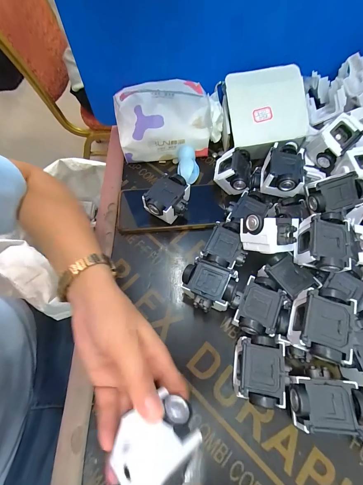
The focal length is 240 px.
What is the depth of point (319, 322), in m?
0.203
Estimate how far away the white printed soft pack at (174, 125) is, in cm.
37.5
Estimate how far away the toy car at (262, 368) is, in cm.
24.4
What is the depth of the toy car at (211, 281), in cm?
28.4
